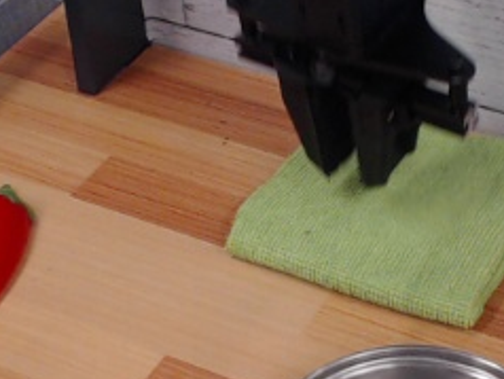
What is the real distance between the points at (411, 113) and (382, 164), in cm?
2.6
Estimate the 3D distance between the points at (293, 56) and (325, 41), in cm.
2.5
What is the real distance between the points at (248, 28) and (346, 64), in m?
0.04
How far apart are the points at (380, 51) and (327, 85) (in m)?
0.04
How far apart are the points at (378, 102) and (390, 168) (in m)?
0.04
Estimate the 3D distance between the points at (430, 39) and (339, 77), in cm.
4.1
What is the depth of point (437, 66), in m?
0.44
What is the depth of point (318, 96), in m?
0.48
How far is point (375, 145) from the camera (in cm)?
47.1
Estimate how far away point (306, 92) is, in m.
0.47
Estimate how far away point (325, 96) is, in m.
0.49
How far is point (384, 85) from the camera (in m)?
0.46
